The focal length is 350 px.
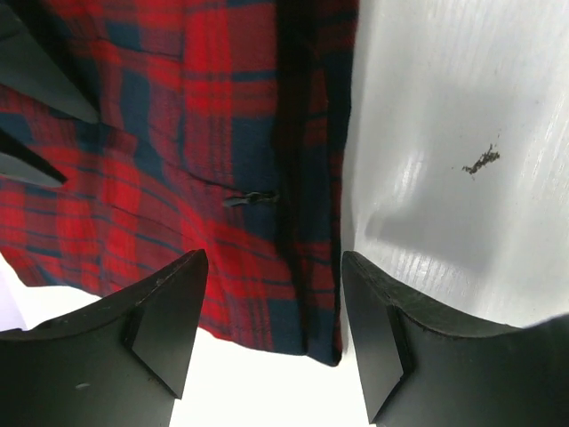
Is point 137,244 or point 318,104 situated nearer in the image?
point 318,104

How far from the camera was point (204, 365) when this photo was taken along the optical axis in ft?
0.944

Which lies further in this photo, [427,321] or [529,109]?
[529,109]

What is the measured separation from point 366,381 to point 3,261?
662 millimetres

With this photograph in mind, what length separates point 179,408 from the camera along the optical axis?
355 mm

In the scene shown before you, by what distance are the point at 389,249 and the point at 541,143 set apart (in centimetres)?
6.6

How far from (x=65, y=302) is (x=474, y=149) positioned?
492mm

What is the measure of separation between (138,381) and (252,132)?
8.5 cm

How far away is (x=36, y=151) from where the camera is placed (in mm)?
241

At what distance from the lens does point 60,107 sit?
0.213 metres

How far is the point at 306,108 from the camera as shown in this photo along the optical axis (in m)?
0.138

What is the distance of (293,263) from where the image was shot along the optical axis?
166 millimetres

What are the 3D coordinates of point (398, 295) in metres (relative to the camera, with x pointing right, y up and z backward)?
(0.030, -0.020, -0.092)

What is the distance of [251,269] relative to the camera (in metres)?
0.165

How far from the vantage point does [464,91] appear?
11.3 centimetres

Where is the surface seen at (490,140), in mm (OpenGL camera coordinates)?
(67, 26, -114)

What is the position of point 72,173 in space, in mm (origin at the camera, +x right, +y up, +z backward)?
(-151, 31, -242)

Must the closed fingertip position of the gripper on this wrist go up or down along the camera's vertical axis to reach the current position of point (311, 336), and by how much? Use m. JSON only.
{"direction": "down", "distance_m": 0.047}

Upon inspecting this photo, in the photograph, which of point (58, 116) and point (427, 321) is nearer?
point (427, 321)

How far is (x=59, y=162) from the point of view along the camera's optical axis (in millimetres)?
240

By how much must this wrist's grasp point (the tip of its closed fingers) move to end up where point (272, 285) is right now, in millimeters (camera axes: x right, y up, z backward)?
(-1, -16, -19)

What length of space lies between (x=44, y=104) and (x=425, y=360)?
26.3 centimetres

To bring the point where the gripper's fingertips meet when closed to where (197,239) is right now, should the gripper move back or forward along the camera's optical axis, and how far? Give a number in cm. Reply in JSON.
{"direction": "forward", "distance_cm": 3.2}

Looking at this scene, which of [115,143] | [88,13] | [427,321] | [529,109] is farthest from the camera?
[115,143]

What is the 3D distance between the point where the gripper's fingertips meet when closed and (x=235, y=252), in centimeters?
2.2

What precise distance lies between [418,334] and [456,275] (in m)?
0.083

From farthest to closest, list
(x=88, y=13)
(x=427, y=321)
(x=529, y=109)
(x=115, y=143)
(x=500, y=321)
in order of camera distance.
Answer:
1. (x=115, y=143)
2. (x=88, y=13)
3. (x=500, y=321)
4. (x=529, y=109)
5. (x=427, y=321)
